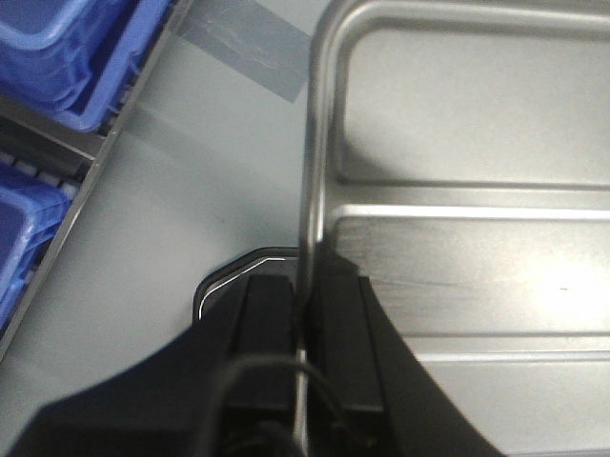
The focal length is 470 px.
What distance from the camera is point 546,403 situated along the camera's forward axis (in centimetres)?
16.4

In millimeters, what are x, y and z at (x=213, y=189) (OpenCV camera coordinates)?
(-167, -36, 976)

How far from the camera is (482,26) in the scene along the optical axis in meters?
0.130

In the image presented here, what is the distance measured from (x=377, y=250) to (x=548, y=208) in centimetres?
5.4

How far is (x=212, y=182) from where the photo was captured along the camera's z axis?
3.204ft

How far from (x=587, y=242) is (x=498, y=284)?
0.031 m

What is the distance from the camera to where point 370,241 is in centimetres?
14.1

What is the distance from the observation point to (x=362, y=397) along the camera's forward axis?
7.0 cm

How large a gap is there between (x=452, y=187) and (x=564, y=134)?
0.119 ft

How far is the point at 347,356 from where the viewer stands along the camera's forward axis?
0.080m

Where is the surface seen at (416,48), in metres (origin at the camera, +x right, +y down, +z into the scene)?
(0.034, -0.044, 0.130)

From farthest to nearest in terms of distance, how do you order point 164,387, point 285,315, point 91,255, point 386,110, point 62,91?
point 91,255 > point 62,91 > point 386,110 > point 285,315 > point 164,387

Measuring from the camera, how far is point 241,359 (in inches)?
3.04

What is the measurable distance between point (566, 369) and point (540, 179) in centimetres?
6.8

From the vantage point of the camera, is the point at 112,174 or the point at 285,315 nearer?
the point at 285,315

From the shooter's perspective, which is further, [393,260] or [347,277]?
[393,260]

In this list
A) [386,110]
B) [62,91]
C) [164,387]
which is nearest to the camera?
[164,387]

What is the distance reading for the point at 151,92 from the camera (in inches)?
37.43

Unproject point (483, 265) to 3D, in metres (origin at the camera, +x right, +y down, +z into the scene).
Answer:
(0.059, 0.018, 0.147)

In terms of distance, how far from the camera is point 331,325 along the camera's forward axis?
0.291 ft

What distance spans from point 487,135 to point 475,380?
3.20 inches

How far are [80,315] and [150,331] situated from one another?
0.140 metres

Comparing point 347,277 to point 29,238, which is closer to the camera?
point 347,277
